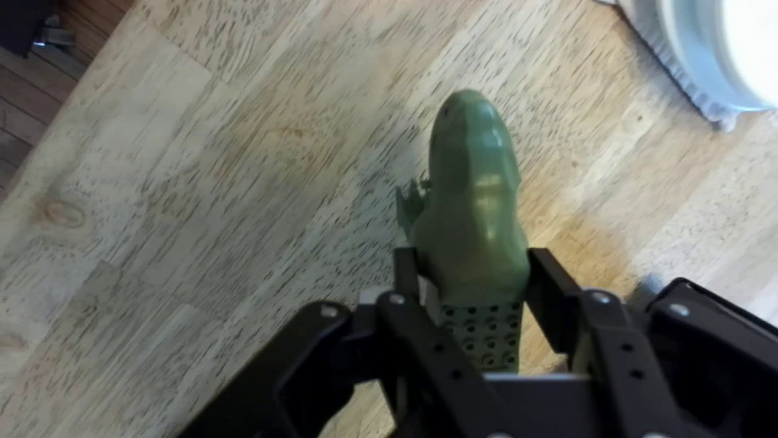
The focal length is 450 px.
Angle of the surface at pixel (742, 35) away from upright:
88°
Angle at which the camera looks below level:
63°
